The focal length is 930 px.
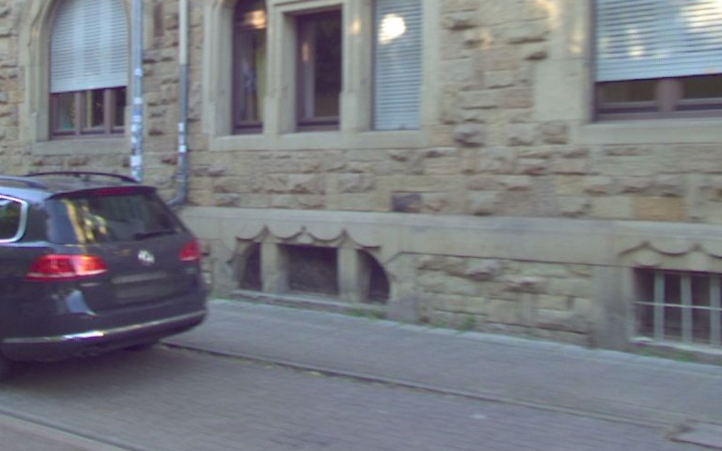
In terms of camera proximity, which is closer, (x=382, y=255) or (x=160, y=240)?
(x=160, y=240)

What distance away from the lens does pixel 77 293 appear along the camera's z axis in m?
6.14

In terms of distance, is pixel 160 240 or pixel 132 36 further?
pixel 132 36

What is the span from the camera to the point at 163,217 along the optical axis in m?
6.92

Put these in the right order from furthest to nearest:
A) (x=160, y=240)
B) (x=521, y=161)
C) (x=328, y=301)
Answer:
(x=328, y=301) → (x=521, y=161) → (x=160, y=240)

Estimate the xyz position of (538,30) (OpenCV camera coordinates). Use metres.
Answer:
(1.49, -1.62, 8.06)

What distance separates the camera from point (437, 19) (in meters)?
8.55

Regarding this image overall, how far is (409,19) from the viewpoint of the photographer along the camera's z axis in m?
9.08

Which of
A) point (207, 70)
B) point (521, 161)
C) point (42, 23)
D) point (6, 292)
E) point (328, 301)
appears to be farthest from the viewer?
point (42, 23)

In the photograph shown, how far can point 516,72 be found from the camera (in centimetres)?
816

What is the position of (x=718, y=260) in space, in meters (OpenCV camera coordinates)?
(2.61, 0.23, 7.29)

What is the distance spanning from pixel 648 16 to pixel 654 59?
35 cm

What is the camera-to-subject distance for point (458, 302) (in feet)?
27.9

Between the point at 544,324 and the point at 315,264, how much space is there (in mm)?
2693

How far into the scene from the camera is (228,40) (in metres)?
10.2

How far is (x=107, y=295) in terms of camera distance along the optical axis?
6349 mm

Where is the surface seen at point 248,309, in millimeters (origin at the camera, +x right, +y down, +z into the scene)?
(-1184, 852, 9649)

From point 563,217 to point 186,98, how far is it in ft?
14.8

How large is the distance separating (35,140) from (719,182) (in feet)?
27.9

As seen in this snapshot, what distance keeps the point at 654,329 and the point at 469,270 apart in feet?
5.06

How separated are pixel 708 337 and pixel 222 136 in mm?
5275

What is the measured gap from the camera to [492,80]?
326 inches

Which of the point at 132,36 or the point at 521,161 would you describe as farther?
the point at 132,36
